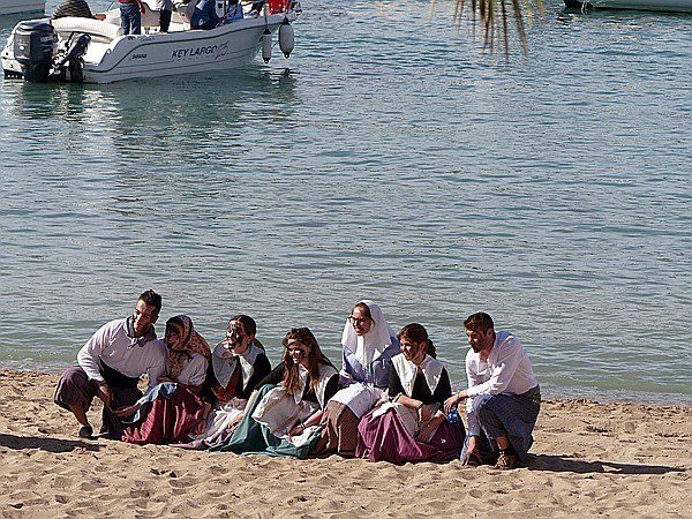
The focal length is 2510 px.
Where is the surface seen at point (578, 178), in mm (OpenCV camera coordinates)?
(3308, -1157, 35698)

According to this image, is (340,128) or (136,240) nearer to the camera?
(136,240)

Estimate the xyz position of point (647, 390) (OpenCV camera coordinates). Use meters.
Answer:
(2.38, 1.03, 19.77)

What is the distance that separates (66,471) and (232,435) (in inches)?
58.9

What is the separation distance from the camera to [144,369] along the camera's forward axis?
15.5 metres

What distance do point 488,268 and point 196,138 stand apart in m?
15.9

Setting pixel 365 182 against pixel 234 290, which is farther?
pixel 365 182

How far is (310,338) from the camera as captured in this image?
1481 cm

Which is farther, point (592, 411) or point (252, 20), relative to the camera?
point (252, 20)

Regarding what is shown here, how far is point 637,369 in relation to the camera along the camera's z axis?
20691 millimetres

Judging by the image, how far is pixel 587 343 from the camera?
2178 cm

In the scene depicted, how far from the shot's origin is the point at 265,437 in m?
15.0

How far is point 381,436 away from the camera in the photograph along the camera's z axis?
1460cm

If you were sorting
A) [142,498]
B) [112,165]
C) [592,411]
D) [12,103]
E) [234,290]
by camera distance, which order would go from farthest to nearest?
[12,103], [112,165], [234,290], [592,411], [142,498]

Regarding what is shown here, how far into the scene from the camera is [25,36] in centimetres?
4802

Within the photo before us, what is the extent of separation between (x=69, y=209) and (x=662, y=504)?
19.8m

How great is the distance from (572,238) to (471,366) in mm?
15048

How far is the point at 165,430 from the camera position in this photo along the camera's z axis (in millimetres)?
15305

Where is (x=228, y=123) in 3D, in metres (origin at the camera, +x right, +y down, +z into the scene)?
(-2.07, -2.39, 44.32)

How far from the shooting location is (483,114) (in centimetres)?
4514

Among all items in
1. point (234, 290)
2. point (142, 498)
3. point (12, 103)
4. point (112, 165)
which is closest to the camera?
point (142, 498)

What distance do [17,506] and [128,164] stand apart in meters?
25.3

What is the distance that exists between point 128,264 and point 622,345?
22.4ft
